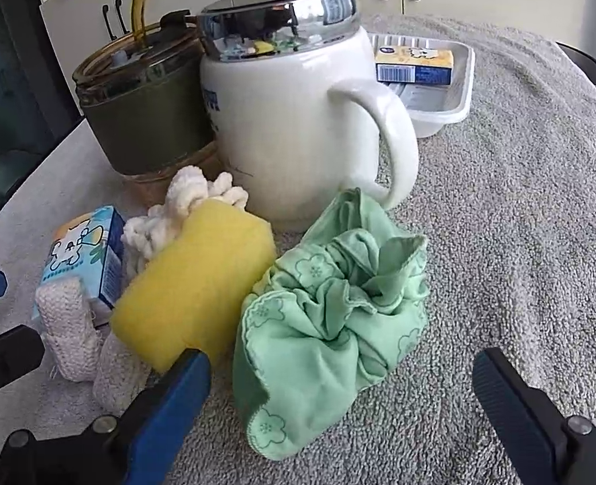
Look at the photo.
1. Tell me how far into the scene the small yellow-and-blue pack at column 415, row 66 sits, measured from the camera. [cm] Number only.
27.9
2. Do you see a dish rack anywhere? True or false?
False
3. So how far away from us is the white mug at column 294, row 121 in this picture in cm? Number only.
14.1
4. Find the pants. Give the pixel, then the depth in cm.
Not visible
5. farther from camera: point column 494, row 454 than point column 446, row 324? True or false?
False
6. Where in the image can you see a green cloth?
column 334, row 316
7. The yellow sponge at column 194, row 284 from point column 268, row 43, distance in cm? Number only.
9.4
